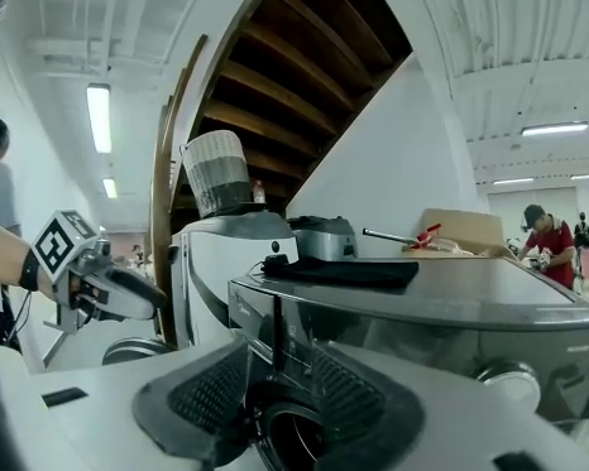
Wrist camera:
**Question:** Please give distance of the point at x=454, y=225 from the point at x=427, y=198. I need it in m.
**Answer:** 0.300 m.

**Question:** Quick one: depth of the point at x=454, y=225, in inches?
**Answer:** 45.3 in.

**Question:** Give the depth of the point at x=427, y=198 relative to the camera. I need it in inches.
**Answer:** 53.0 in.

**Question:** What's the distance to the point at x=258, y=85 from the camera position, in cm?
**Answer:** 104.3 cm.

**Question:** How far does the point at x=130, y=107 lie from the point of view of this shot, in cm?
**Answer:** 146.1 cm.

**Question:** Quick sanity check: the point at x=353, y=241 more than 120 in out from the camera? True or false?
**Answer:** False.

